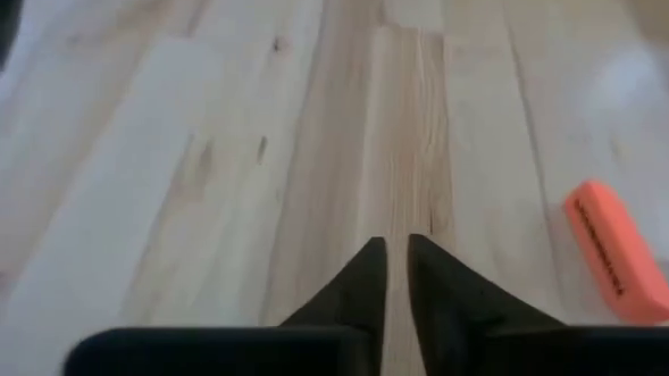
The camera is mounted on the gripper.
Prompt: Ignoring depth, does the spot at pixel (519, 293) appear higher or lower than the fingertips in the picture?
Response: Lower.

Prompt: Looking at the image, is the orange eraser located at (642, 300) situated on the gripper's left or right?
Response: right

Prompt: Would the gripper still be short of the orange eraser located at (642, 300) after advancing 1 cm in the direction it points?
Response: Yes.

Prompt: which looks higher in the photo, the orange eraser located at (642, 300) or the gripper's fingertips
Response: The gripper's fingertips.

